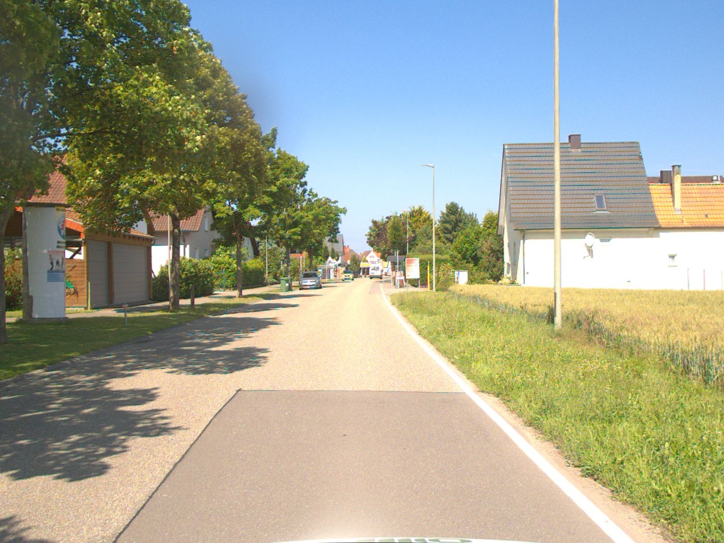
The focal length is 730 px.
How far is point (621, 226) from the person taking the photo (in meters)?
47.0

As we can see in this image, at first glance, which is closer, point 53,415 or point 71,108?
point 53,415

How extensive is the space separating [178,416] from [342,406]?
1.79 m

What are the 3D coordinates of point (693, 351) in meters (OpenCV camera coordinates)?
(4.63, 1.06, 10.14)

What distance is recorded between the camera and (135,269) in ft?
115

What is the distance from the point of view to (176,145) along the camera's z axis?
15113mm

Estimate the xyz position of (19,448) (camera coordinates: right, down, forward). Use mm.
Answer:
(-3020, 1484, 6510)

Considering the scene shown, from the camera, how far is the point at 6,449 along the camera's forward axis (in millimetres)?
6488

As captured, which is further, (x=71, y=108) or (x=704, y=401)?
(x=71, y=108)

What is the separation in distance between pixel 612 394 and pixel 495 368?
2.28 metres

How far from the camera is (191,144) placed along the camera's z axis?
49.0 feet

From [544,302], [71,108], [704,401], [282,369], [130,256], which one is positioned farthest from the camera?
[130,256]

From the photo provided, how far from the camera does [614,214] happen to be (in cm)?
4783

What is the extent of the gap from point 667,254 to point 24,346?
42.0 meters

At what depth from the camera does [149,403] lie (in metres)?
8.60

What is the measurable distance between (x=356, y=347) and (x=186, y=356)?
324cm

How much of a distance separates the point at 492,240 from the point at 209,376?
49.9 m

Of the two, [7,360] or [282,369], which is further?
[7,360]

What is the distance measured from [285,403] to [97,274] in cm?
2438

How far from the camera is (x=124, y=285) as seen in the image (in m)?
33.7

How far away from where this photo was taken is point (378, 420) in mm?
7522

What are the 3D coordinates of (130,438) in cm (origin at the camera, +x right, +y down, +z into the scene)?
(-210, 145, 667)

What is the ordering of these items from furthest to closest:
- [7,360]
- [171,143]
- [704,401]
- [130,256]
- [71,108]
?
[130,256] > [71,108] > [171,143] > [7,360] > [704,401]
